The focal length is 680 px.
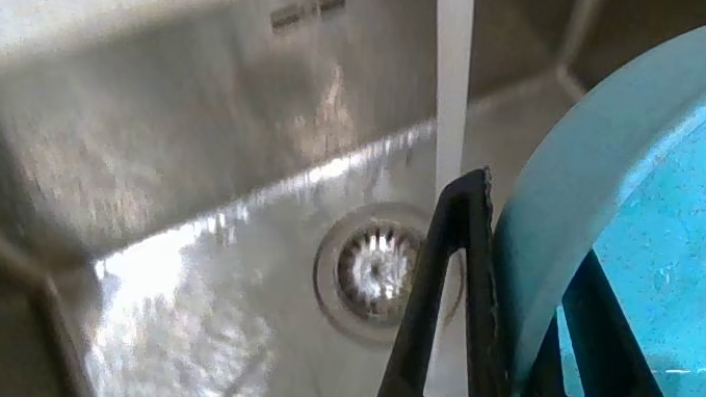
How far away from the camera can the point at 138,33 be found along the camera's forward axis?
0.401 meters

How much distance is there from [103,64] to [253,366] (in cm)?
23.2

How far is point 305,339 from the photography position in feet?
1.683

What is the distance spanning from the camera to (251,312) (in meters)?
0.523

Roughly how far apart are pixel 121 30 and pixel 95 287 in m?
0.216

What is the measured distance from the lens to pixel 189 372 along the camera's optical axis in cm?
50.2

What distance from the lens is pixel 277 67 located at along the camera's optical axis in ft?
1.495

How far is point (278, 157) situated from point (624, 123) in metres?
0.451

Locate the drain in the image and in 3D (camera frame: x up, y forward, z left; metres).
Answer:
(373,270), at (-0.058, 0.538, -0.017)

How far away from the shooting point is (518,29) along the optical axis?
20.95 inches

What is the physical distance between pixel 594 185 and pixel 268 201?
1.585ft

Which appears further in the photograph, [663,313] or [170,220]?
[170,220]

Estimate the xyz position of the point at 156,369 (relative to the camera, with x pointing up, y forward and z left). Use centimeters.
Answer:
(-12.4, 50.2, 14.0)

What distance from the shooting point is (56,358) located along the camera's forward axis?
1.615ft

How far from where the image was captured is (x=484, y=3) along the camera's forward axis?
0.491 metres

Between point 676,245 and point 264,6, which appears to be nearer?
point 676,245

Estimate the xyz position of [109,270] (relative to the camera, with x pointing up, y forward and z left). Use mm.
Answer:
(-56, 534, 182)
